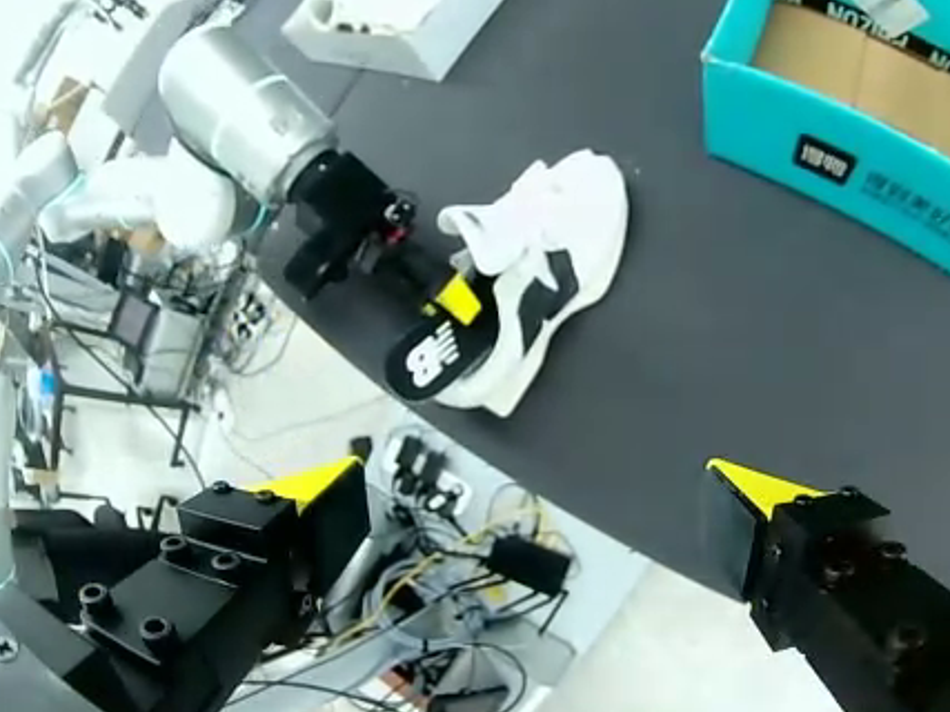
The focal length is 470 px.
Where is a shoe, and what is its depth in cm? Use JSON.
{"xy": [550, 239], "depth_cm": 42.1}
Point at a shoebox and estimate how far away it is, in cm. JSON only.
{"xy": [868, 83], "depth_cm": 41.9}
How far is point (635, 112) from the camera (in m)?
0.52
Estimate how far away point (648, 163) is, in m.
0.49
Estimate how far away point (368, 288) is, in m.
0.58
